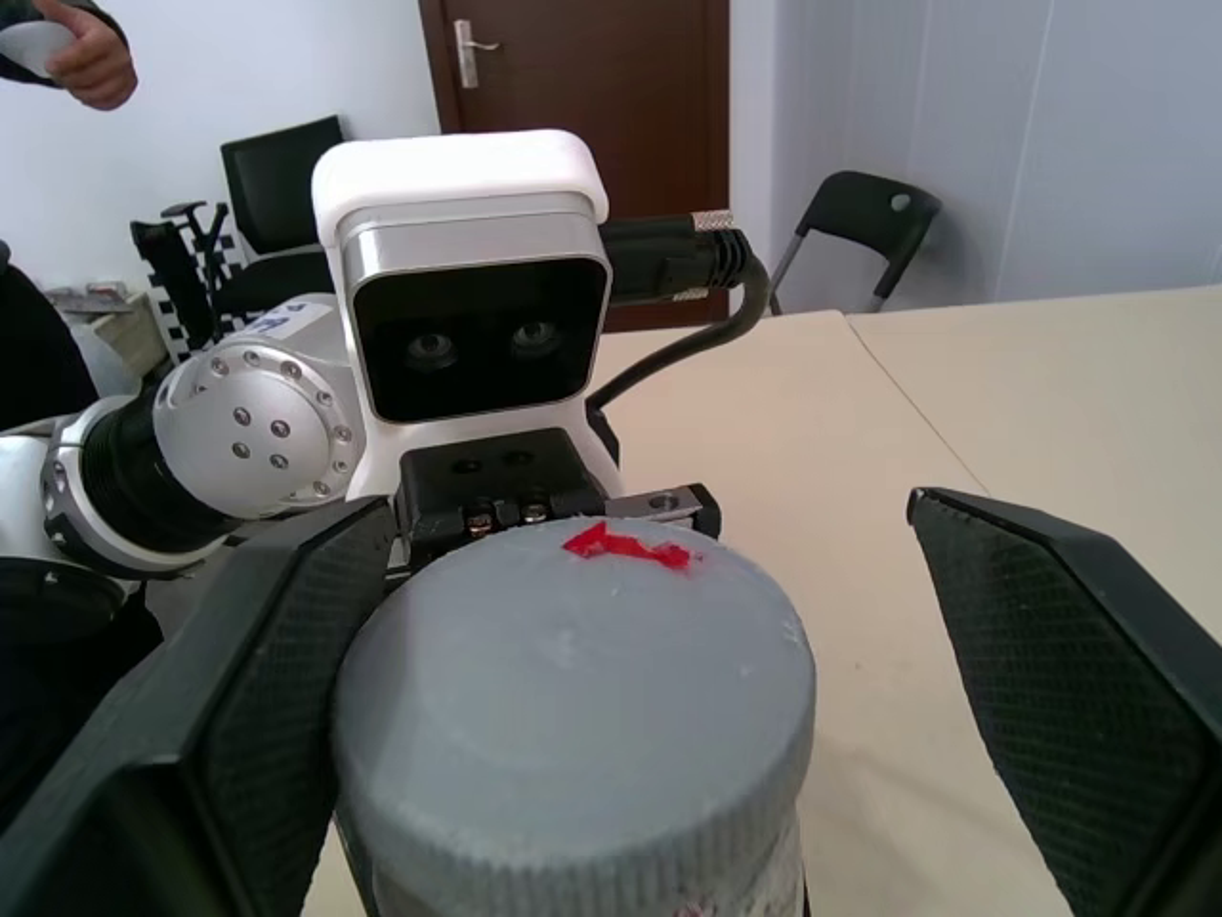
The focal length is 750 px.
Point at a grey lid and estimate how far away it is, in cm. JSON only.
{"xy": [575, 736], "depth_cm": 7.0}
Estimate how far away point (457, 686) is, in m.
0.076
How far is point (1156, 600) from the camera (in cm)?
6.5
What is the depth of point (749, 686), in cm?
7.4
